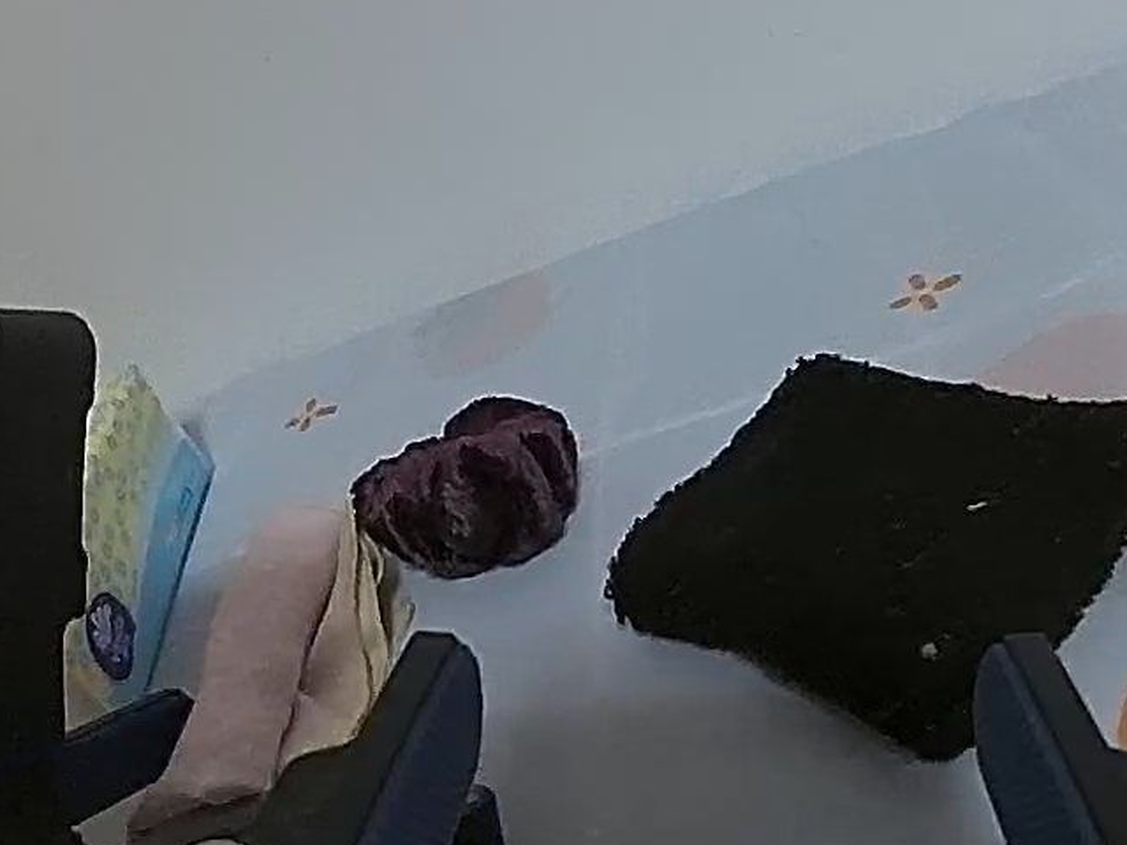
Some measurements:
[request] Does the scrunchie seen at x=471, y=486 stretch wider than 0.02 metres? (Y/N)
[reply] Y.
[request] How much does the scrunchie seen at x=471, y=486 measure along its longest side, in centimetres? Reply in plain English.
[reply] The span of the scrunchie seen at x=471, y=486 along its longest direction is 5.7 centimetres.
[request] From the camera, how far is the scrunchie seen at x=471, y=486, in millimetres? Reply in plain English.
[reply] The z-distance from the camera to the scrunchie seen at x=471, y=486 is 259 millimetres.
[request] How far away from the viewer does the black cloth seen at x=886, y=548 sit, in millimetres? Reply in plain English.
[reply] The black cloth seen at x=886, y=548 appears at a camera distance of 203 millimetres.
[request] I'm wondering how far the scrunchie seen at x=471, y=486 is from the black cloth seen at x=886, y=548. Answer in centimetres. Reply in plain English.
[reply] distance from the black cloth seen at x=886, y=548 to the scrunchie seen at x=471, y=486 is roughly 10.8 centimetres
